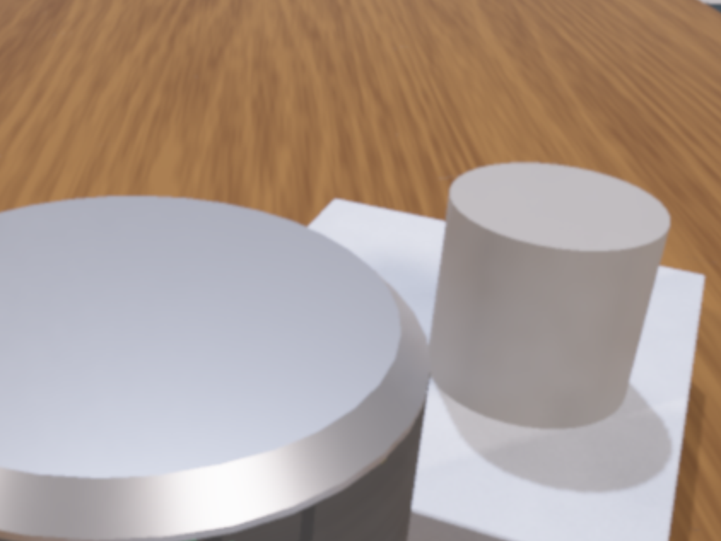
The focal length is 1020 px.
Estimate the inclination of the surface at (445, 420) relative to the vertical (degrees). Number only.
90
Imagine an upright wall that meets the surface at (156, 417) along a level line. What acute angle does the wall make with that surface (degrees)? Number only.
90
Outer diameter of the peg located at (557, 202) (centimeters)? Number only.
5
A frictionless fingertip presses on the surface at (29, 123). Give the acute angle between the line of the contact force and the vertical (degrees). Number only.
0
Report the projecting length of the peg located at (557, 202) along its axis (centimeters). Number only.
5
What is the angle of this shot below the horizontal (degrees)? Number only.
27
